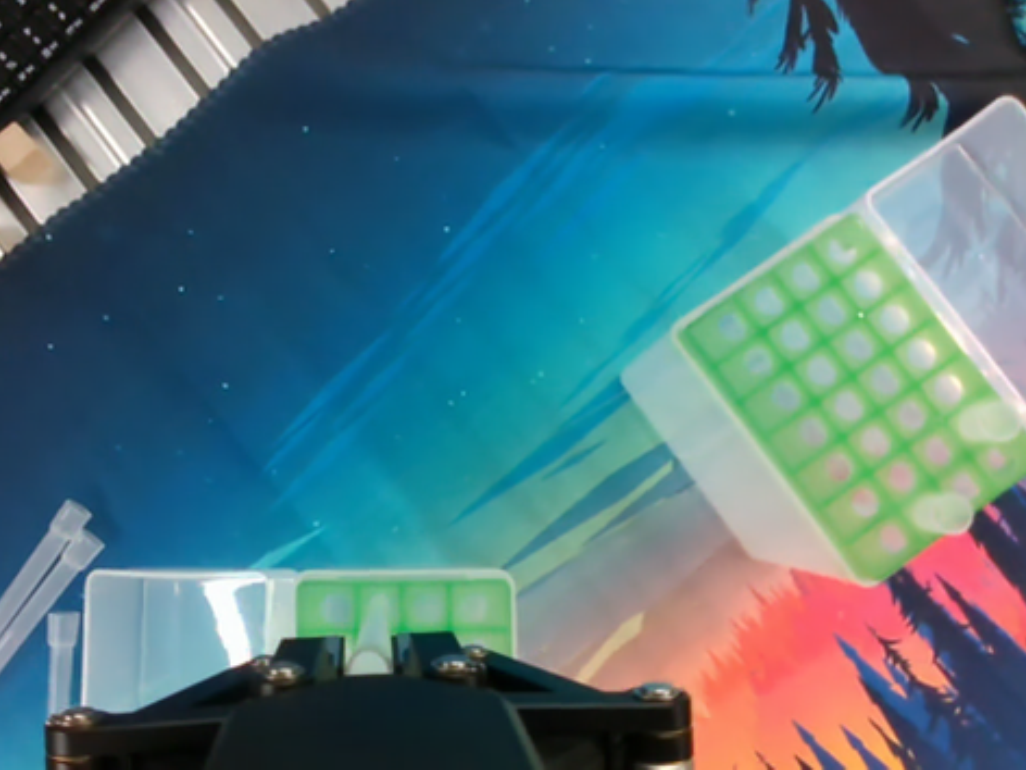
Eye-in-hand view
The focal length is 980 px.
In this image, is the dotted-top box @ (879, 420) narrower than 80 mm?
no
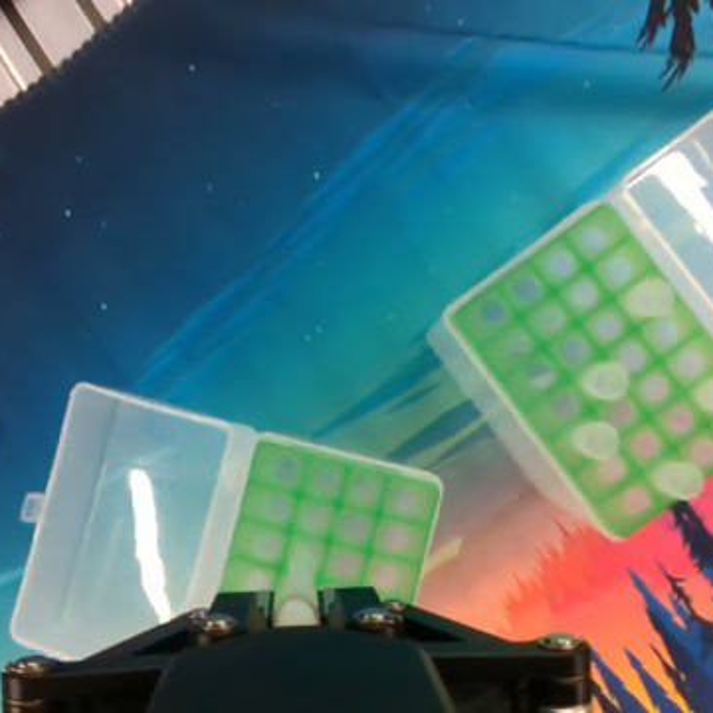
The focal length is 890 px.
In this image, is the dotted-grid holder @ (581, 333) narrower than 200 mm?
yes
